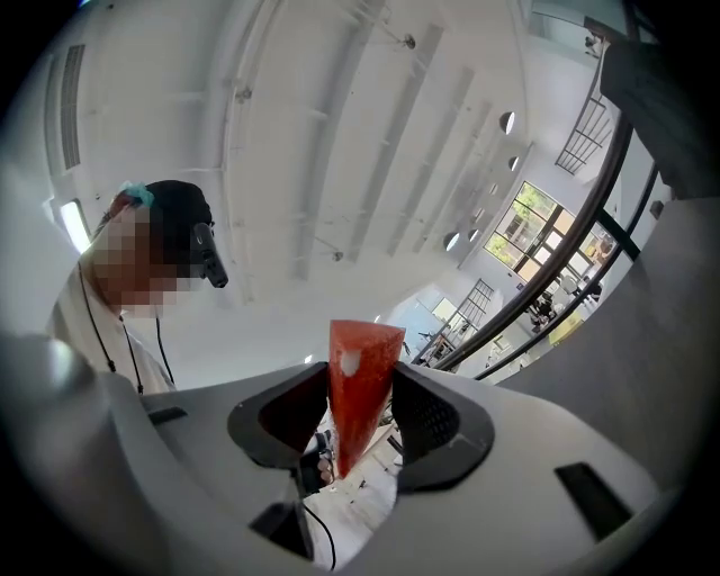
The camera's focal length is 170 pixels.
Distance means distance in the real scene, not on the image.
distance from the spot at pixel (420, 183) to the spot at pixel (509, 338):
734 cm.
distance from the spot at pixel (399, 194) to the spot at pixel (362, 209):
113 cm.
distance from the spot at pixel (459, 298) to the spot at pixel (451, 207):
324 cm.
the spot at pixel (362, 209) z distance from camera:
351 cm.
